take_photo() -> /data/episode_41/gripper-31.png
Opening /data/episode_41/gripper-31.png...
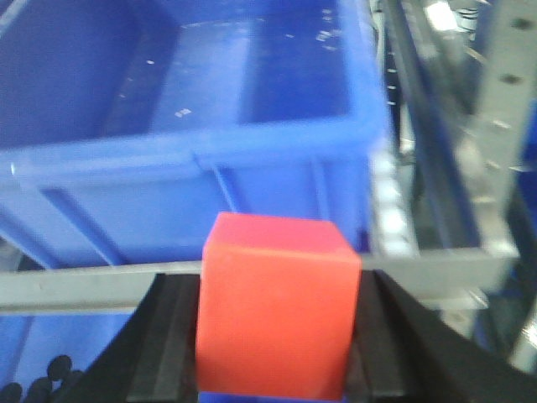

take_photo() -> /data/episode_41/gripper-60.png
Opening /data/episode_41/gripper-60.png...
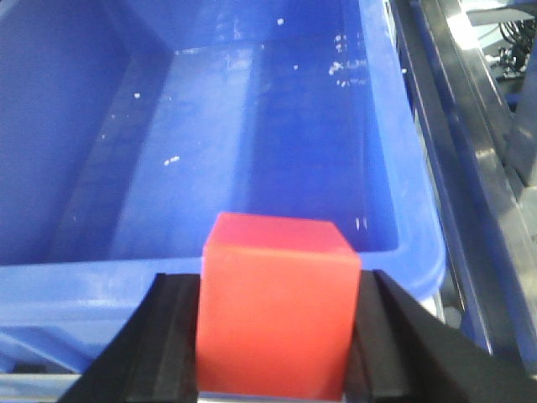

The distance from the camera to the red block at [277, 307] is 0.087 metres.
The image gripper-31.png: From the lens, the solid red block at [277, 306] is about 0.087 metres away.
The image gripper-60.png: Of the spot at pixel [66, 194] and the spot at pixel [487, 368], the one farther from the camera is the spot at pixel [66, 194].
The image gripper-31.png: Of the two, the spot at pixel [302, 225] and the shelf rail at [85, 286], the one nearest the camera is the spot at pixel [302, 225].
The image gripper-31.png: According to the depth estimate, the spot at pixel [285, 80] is 0.566 metres from the camera.
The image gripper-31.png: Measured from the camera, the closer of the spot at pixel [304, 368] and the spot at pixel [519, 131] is the spot at pixel [304, 368].
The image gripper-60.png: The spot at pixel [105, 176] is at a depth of 0.478 metres.
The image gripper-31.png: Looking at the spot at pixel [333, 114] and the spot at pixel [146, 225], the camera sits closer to the spot at pixel [146, 225].
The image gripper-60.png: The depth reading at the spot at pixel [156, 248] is 0.404 metres.
